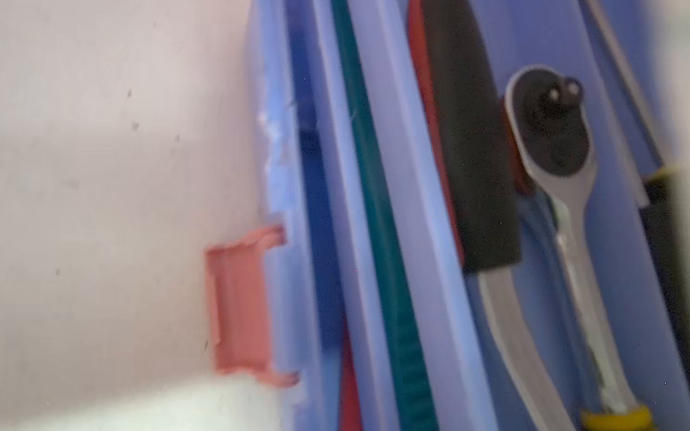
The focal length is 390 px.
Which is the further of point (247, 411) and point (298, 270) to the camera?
point (247, 411)

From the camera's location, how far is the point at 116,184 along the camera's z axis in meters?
0.156

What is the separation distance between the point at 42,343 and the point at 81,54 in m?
0.106

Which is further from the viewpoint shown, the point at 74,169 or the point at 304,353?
the point at 74,169

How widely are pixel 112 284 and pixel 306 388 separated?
0.098 metres

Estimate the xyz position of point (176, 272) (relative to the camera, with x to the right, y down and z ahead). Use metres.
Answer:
(-0.070, 0.022, 0.159)

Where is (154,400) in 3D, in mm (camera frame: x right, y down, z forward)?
(-75, 68, 147)

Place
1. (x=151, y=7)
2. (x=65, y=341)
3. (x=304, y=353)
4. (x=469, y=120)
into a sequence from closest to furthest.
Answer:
(x=304, y=353) → (x=469, y=120) → (x=65, y=341) → (x=151, y=7)

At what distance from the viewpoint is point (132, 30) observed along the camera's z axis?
0.169m

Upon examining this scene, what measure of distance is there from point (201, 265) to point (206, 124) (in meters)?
0.058

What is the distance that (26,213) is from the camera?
14.3 cm

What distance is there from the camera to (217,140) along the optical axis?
175 millimetres

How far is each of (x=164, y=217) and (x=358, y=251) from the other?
102 millimetres

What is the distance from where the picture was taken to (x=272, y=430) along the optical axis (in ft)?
0.531

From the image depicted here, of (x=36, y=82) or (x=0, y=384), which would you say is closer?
(x=0, y=384)

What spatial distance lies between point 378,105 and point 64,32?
0.141 meters

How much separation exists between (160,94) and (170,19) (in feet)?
0.106

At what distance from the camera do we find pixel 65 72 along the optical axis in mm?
157

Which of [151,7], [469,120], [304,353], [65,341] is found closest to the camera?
[304,353]

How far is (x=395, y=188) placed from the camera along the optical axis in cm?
9.4

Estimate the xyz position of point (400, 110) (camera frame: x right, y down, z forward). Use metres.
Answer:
(0.013, -0.022, 0.092)

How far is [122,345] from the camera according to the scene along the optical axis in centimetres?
14.7

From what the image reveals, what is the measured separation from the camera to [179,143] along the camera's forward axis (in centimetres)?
16.8
